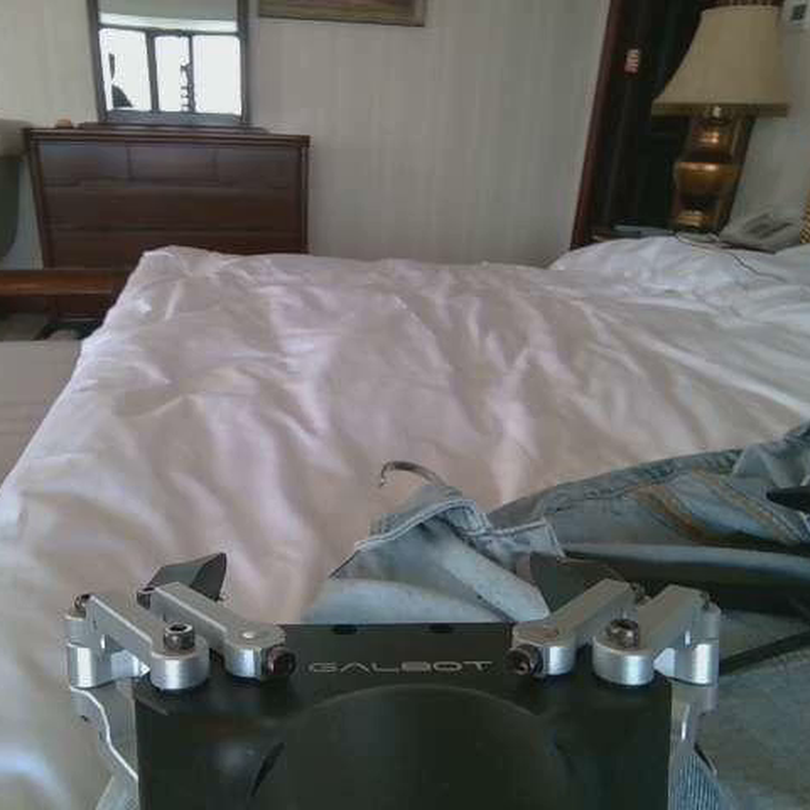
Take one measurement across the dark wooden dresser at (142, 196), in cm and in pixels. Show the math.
Real span ~ 112.3 cm
Opposite edges: (36, 196), (306, 196)
Span in the image = 306 - 36 = 270 px
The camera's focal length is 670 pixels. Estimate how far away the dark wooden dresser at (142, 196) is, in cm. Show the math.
Depth = focal length * real span / span in the image = 670 * 112.3 / 270 = 278.7 cm
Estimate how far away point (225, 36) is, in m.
3.02
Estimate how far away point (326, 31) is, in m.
3.12
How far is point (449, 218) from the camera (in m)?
3.57
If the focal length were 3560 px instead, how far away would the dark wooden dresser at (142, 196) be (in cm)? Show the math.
Depth = focal length * real span / span in the image = 3560 * 112.3 / 270 = 1480.7 cm
